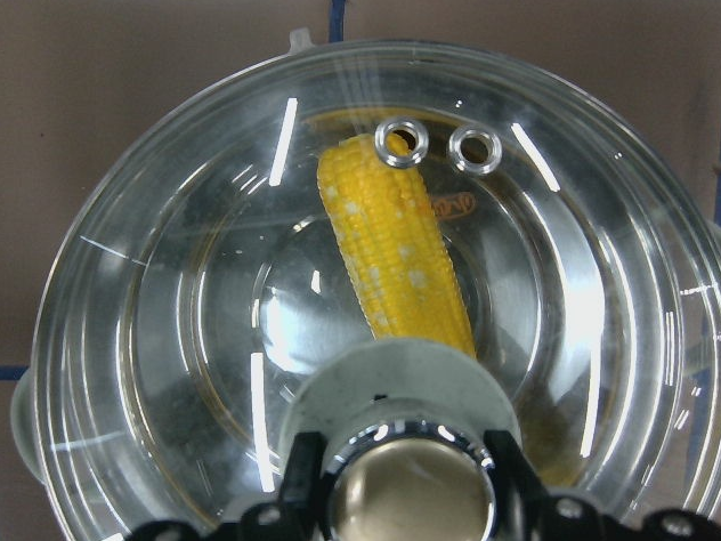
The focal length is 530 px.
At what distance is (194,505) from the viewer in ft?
0.738

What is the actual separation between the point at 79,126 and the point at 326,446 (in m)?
0.276

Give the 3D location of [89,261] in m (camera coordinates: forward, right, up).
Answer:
(0.191, -0.097, 0.003)

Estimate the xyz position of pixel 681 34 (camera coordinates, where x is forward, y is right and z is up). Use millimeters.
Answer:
(309, 192, 141)

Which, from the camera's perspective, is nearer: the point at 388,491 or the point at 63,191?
the point at 388,491

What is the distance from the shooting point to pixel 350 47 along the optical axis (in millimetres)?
189

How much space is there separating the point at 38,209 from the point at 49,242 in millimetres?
21

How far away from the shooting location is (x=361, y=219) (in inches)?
9.18

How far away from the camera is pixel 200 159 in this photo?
8.09 inches

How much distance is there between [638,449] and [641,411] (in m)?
0.015

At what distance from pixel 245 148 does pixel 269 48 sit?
12.9cm

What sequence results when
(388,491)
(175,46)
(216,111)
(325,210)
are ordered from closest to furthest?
(388,491) < (216,111) < (325,210) < (175,46)

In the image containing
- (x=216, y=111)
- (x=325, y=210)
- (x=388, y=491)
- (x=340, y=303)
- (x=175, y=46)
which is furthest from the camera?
(x=175, y=46)

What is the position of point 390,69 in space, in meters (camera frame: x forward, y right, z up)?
(0.194, 0.011, 0.075)

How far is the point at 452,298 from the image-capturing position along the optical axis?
24.6cm

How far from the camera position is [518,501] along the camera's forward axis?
0.123 metres

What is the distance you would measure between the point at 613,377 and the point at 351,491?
14.4cm

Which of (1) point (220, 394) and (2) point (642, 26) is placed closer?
(1) point (220, 394)

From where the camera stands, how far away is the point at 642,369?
0.692ft

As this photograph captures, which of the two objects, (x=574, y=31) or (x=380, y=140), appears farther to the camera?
(x=574, y=31)

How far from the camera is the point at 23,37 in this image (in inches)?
12.38

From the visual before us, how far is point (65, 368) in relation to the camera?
7.58 inches

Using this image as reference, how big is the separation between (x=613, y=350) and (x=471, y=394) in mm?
103
